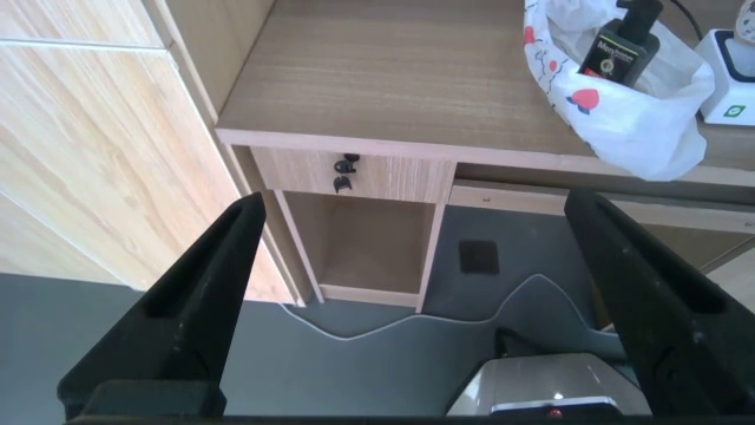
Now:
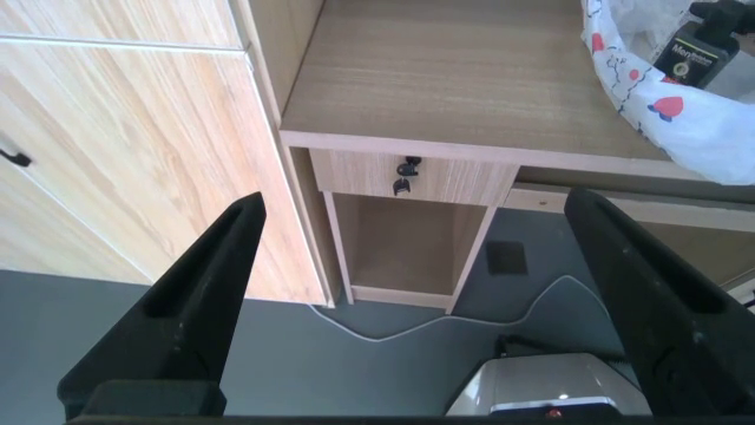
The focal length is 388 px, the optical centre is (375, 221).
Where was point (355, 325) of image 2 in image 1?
[325, 324]
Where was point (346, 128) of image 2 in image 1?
[280, 125]
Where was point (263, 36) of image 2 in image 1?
[189, 34]
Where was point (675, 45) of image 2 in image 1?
[600, 42]
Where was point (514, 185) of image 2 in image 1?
[456, 182]
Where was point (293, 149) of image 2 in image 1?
[235, 147]
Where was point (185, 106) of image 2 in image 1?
[120, 105]
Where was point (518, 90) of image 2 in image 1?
[456, 87]
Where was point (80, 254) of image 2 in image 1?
[46, 254]
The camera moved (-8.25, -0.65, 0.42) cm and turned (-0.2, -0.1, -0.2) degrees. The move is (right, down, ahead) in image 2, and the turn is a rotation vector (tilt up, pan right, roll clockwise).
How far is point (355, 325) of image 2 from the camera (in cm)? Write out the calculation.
In image 1: (325, 324)
Lens distortion: small
With the camera's turn undone = (325, 324) rotated by (0.2, 0.1, 0.2) degrees = (325, 322)
Shift in x = 325 - 355 = -30 px
Pixels from centre = 325 - 375 = -50 px
Depth = (focal length * move right - pixels from centre * move ahead) / shift = (388 * (-8.25) - (-50) * 0.42) / (-30) = (-3201 - (-21)) / (-30) = -3180 / (-30) = 106.0 cm
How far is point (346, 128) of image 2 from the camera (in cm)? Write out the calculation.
In image 1: (280, 125)
Lens distortion: small
With the camera's turn undone = (280, 125) rotated by (0.2, 0.1, 0.2) degrees = (281, 123)
Shift in x = 281 - 346 = -65 px
Pixels from centre = 281 - 375 = -94 px
Depth = (focal length * move right - pixels from centre * move ahead) / shift = (388 * (-8.25) - (-94) * 0.42) / (-65) = (-3201 - (-39.48)) / (-65) = -3161.52 / (-65) = 48.6 cm
